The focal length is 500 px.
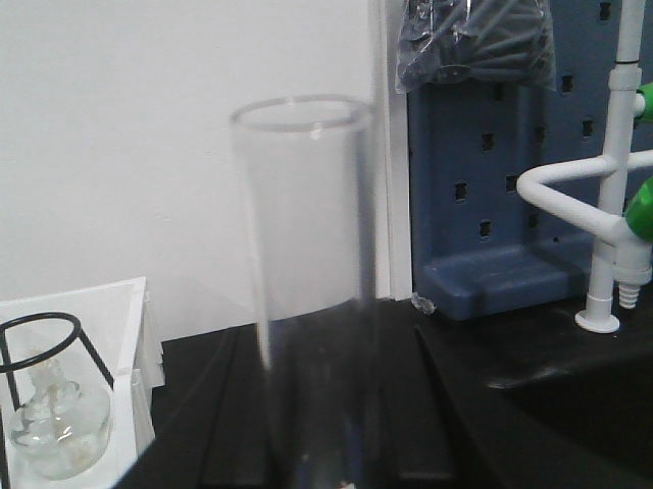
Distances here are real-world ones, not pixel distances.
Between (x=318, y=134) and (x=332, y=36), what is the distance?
0.515m

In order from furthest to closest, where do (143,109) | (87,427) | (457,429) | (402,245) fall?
(402,245), (143,109), (87,427), (457,429)

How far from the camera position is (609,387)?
1.697 feet

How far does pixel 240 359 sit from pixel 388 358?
0.097 feet

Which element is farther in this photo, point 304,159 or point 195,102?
point 195,102

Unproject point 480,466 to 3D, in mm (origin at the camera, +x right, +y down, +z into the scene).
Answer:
(20, 31, 66)

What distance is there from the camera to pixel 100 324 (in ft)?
1.690

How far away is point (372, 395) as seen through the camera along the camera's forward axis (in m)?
0.090

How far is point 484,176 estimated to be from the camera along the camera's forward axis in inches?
24.62

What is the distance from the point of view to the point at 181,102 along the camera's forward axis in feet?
1.773

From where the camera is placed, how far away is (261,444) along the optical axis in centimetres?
7.7

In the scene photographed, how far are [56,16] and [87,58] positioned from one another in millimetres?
44

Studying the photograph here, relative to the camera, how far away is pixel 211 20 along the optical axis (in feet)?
1.720

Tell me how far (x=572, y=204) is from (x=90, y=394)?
16.83 inches

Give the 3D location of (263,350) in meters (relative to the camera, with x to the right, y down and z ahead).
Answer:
(-0.011, 0.023, 0.092)

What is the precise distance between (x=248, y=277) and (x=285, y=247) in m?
0.548

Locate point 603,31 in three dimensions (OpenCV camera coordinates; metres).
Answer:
(0.329, -0.234, 0.603)

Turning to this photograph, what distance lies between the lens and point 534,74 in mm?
535

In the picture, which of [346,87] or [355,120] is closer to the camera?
[355,120]

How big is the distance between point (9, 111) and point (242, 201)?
0.812ft

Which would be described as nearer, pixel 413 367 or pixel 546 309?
pixel 413 367

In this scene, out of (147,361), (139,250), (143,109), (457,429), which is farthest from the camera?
(139,250)

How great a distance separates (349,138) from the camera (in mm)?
86
